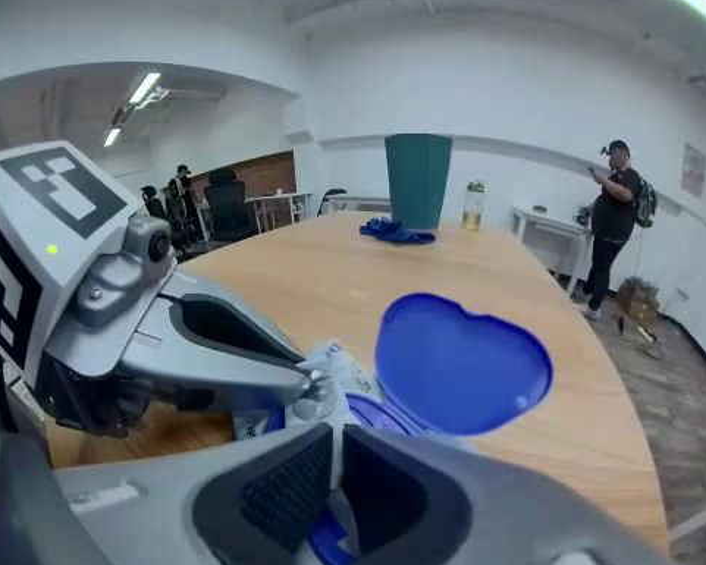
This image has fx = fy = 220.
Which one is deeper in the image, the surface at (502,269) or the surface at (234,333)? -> the surface at (502,269)
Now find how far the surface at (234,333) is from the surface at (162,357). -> 5.5 cm
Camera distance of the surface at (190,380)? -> 7.6 cm
